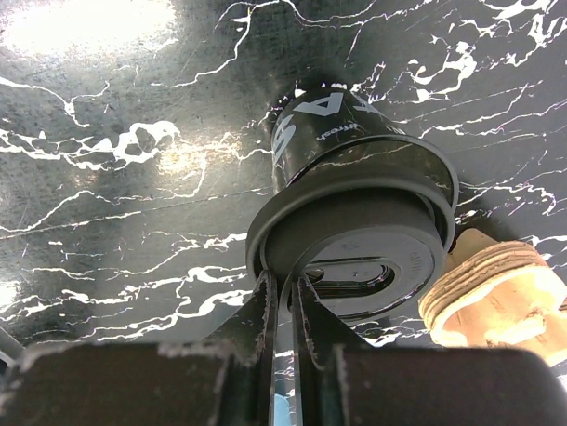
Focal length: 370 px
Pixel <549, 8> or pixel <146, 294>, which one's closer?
Pixel <549, 8>
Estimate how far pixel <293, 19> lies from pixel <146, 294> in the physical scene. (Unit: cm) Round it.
24 cm
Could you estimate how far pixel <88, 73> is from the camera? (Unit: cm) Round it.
20 cm
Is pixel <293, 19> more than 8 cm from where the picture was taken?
Yes
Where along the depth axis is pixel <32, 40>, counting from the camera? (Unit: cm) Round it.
18 cm
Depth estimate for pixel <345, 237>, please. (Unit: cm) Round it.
12 cm
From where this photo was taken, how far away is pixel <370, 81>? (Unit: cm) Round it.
22 cm
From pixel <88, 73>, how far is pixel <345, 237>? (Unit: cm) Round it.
17 cm
